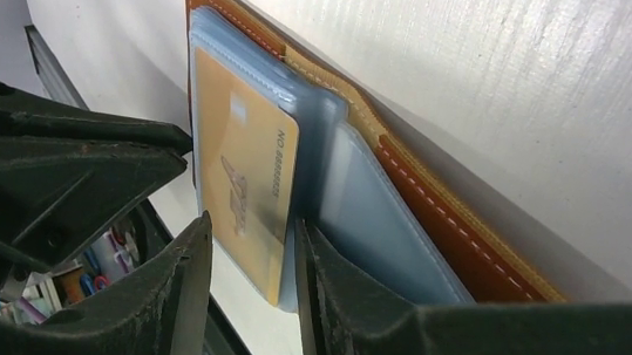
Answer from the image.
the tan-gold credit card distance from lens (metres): 0.136
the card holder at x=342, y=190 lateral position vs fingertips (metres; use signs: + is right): +0.024
